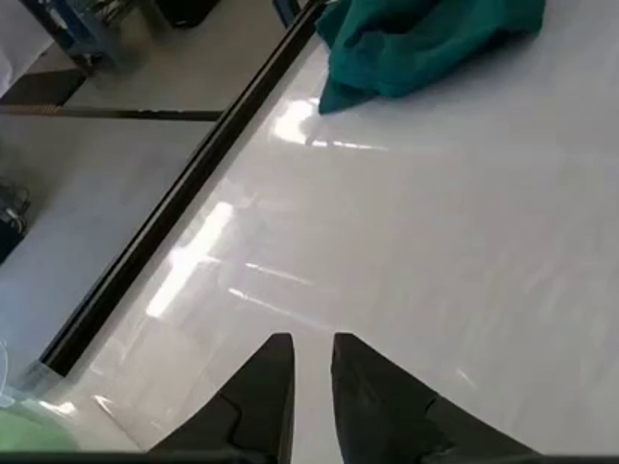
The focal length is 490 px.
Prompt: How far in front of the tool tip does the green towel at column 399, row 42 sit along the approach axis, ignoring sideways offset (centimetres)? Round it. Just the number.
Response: 34

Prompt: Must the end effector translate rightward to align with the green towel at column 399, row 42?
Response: Yes

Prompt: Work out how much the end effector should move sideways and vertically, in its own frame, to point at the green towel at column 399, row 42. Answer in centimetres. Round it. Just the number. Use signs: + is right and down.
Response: [9, -10]

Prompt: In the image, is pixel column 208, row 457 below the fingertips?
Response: Yes

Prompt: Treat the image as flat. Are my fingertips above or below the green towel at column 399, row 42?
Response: Below

